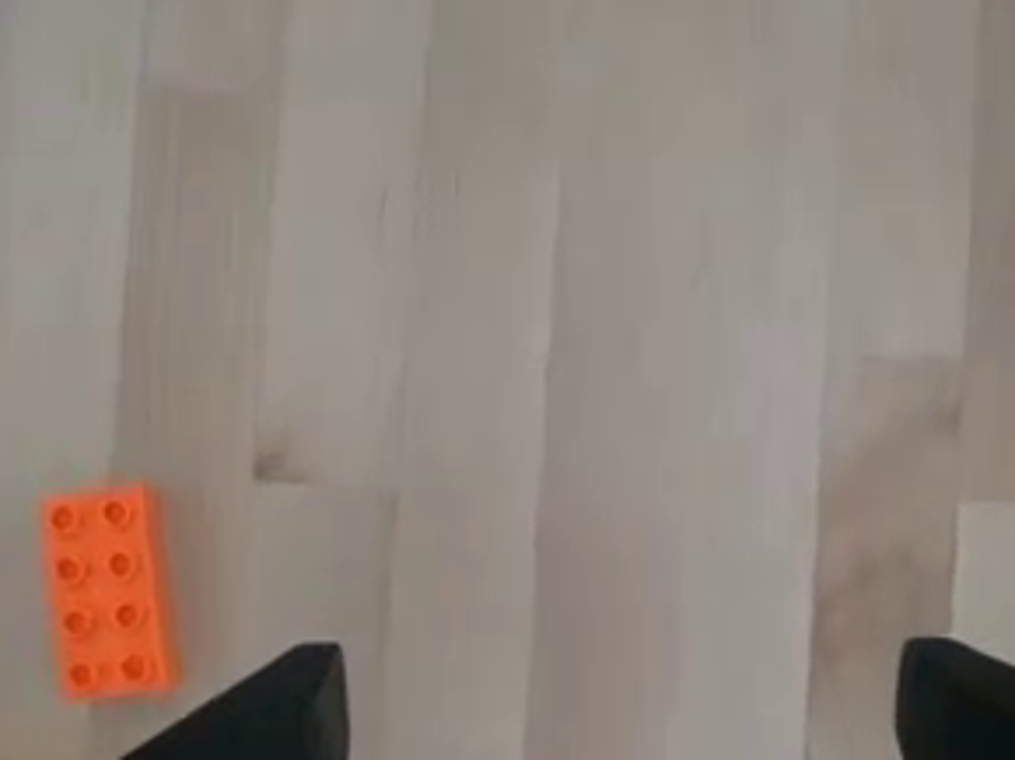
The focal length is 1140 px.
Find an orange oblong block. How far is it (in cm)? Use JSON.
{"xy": [96, 527], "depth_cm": 35.3}
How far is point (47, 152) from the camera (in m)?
0.374
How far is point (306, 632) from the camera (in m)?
0.375
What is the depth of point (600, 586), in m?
0.379
